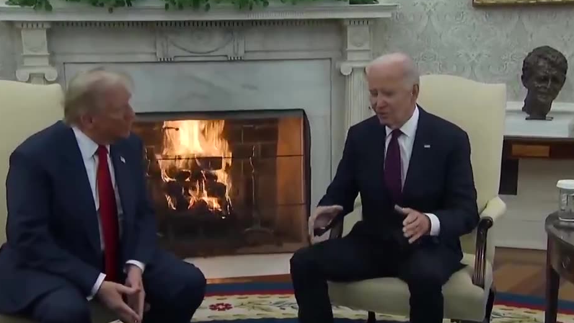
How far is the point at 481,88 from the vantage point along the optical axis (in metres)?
2.74

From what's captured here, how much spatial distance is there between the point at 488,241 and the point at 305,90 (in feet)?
5.83

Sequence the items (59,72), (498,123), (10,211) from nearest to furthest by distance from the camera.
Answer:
(10,211), (498,123), (59,72)

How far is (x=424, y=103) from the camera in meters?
2.76

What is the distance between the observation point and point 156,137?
411cm

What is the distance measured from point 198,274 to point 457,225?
84cm

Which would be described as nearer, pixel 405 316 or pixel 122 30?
pixel 405 316

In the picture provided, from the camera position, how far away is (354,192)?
262 centimetres

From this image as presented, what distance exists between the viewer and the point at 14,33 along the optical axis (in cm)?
380

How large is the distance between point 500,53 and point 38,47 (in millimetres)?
2486

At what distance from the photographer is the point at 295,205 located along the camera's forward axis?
4271mm

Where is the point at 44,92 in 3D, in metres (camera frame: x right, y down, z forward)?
(-0.86, -0.25, 2.62)

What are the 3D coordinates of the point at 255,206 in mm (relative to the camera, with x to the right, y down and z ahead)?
(-186, 260, 4265)

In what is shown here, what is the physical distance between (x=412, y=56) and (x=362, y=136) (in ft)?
5.89

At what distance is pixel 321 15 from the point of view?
12.6 feet

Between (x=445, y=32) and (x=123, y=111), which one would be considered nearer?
(x=123, y=111)

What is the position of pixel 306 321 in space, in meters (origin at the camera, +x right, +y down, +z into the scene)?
(0.06, 0.52, 2.38)

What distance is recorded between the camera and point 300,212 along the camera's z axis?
4.27 meters

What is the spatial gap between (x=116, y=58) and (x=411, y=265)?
2.23 metres

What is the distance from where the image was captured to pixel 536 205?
4.13 metres

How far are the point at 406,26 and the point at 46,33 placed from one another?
1951mm

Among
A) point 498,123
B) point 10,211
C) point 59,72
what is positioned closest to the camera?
point 10,211

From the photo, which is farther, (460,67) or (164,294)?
(460,67)
